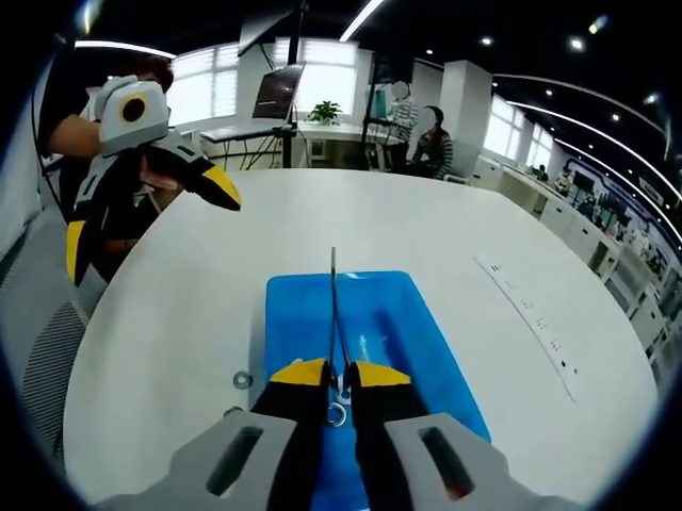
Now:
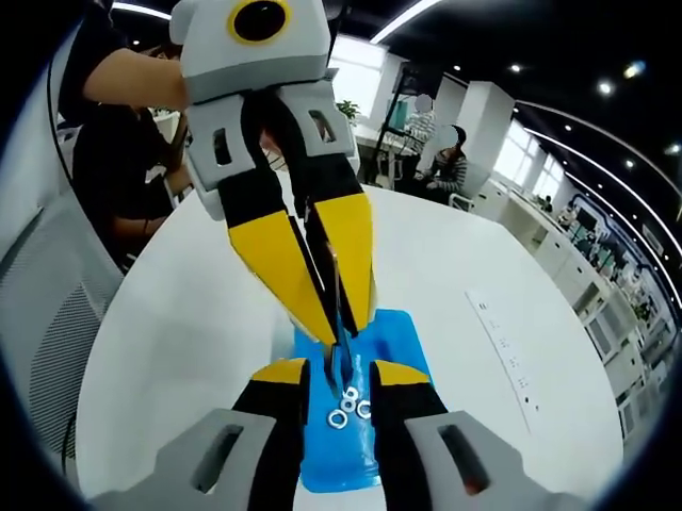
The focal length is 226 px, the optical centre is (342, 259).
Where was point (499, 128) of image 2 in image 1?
[481, 105]
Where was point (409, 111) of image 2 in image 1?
[388, 100]
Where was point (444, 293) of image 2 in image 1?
[450, 258]
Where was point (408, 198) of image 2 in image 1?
[398, 177]
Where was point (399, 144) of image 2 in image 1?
[383, 134]
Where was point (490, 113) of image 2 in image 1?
[470, 91]
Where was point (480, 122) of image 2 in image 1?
[461, 102]
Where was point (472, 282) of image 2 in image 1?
[479, 246]
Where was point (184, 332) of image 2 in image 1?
[163, 329]
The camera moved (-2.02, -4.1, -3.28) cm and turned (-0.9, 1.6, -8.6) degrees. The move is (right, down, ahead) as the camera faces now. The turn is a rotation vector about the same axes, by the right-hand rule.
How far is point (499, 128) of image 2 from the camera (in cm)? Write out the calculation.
Match in image 1: (481, 105)
Lens distortion: too large to triangulate
Depth by eye ≈ 287.0 cm
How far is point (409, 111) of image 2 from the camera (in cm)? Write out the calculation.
Match in image 1: (388, 100)
Lens distortion: too large to triangulate
Depth by eye ≈ 145.0 cm
